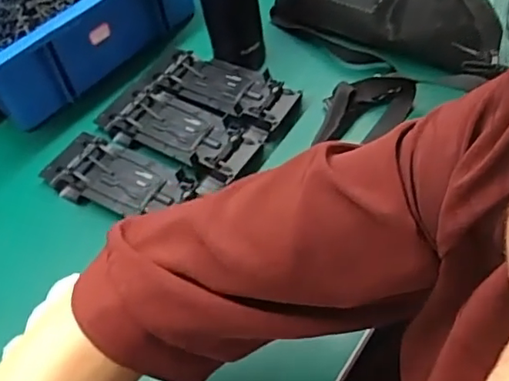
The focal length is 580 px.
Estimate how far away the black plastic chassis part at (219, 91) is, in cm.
67.7
